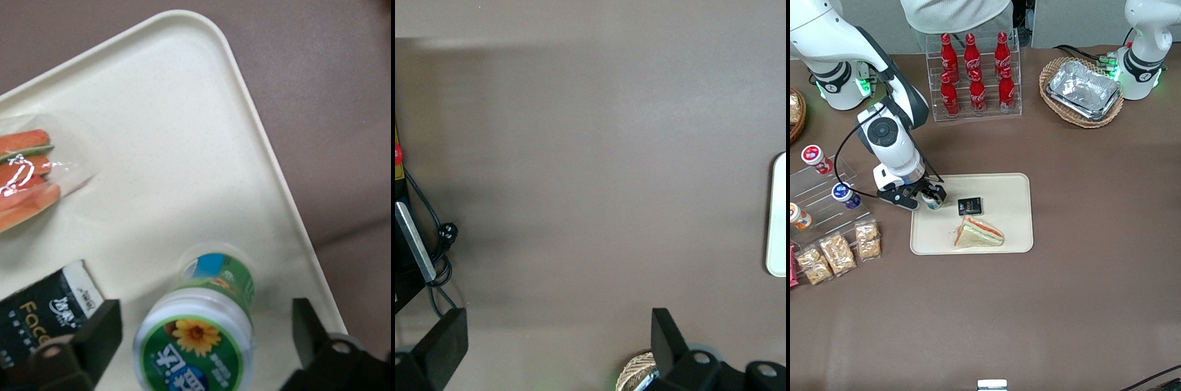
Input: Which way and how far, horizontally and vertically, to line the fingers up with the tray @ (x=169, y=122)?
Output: left 30 mm; up 94 mm
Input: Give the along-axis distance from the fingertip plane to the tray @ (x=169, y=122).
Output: 65 mm
